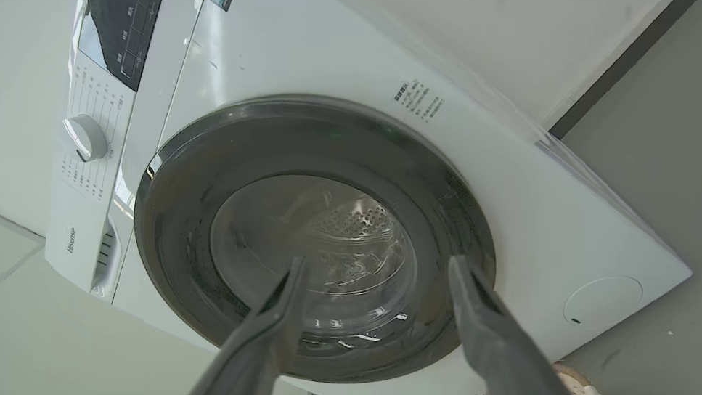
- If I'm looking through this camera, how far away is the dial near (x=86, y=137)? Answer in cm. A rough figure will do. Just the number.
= 43
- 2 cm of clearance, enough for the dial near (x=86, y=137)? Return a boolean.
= False
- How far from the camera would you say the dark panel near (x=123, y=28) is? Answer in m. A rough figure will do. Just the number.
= 0.37
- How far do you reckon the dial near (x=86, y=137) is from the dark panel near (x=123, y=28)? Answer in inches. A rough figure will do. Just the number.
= 6
